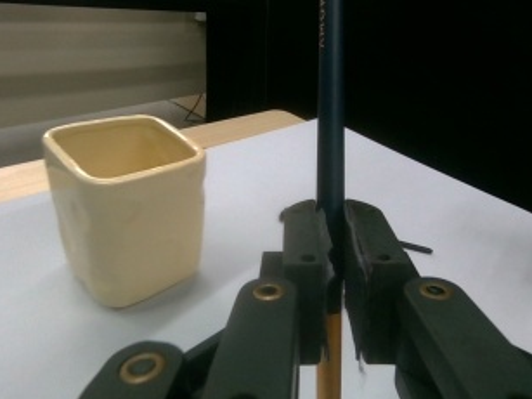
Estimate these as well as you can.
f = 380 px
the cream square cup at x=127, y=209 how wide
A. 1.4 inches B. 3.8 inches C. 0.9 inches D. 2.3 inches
B

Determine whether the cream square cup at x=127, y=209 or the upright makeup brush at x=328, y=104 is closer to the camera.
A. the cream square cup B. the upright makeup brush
B

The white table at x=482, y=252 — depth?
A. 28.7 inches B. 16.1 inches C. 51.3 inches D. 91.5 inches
B

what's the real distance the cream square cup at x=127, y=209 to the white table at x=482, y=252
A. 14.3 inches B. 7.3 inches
A

